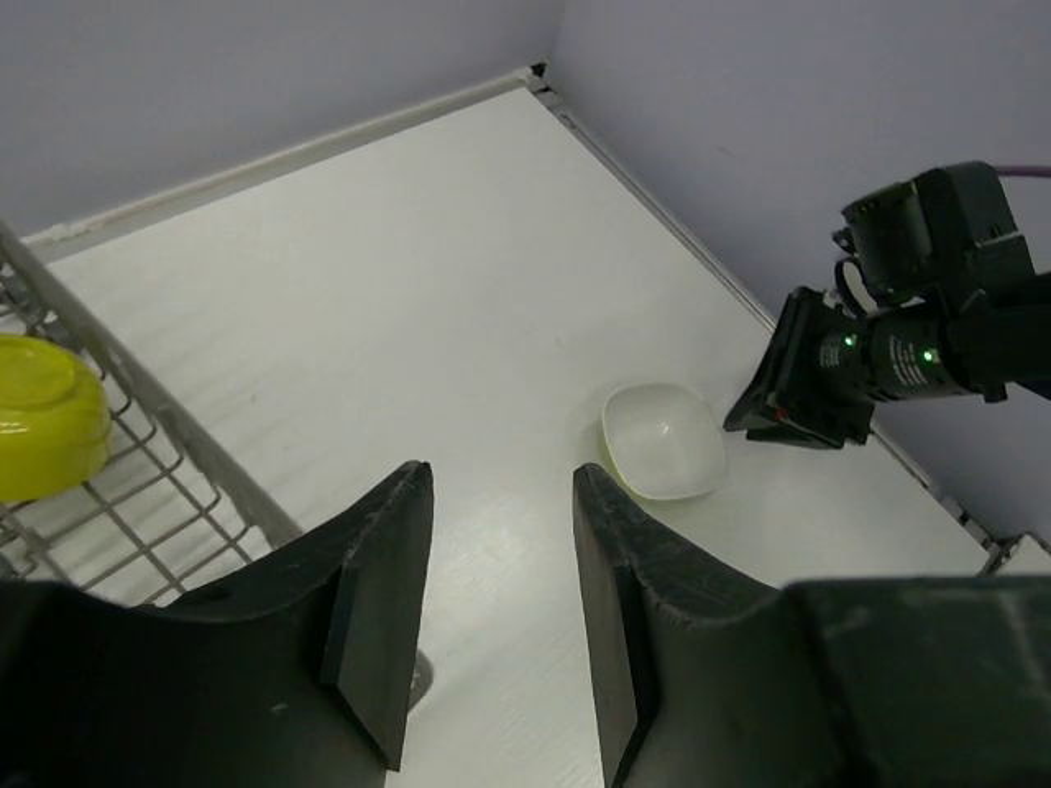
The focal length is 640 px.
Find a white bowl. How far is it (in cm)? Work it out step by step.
Pixel: (662, 430)
Endpoints: (653, 384), (675, 498)
Size in pixels = √((675 − 653)² + (498 − 384)²) = 116 px
Actual size ≈ 10.6 cm
Depth = focal length × actual size / size in pixels = 640 × 10.6 / 116 = 58.5 cm
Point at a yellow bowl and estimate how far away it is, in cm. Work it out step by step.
Pixel: (53, 398)
Endpoints: (55, 347), (55, 491)
Size in pixels = 491 − 347 = 144 px
Actual size ≈ 8.7 cm
Depth = focal length × actual size / size in pixels = 640 × 8.7 / 144 = 38.7 cm
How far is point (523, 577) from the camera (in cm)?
48.3
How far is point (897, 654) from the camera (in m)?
0.032
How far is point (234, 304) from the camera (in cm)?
52.8
